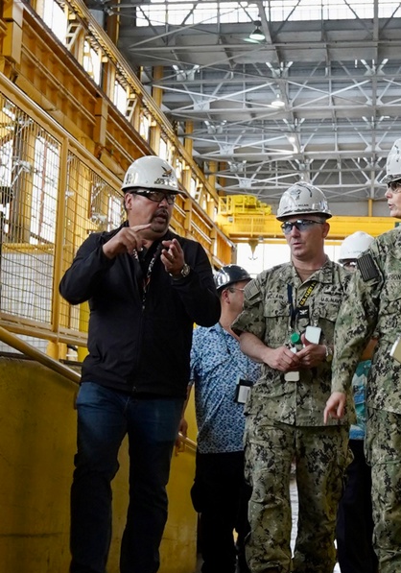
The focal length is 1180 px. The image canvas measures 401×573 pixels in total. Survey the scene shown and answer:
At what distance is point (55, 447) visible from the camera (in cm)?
571

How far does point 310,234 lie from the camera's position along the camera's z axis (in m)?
5.57

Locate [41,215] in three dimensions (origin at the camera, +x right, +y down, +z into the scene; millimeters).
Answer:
(-868, -393, 6568)

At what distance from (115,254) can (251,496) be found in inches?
47.8

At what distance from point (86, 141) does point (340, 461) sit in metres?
18.4

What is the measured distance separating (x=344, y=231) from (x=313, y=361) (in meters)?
26.7

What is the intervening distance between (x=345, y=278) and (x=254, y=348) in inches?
22.5

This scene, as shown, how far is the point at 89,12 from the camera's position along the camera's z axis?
22.6 meters

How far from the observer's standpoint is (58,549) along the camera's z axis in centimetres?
577

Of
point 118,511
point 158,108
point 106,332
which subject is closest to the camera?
point 106,332

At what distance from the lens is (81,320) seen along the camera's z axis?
7233 mm

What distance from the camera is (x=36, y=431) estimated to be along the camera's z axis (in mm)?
5480

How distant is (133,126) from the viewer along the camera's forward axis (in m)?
26.7

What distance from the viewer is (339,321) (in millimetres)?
5189

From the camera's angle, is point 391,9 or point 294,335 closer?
point 294,335

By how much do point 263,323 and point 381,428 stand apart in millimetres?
872

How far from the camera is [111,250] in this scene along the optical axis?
5.04 m

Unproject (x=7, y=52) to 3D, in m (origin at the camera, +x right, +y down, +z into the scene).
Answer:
(-2.92, -3.55, 18.01)

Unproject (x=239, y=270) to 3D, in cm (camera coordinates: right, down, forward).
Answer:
(24, -10, 723)

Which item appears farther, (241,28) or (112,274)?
(241,28)

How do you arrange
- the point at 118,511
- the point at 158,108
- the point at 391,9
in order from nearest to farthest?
the point at 118,511, the point at 391,9, the point at 158,108

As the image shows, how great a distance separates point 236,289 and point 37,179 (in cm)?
132

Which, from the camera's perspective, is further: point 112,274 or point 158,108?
point 158,108
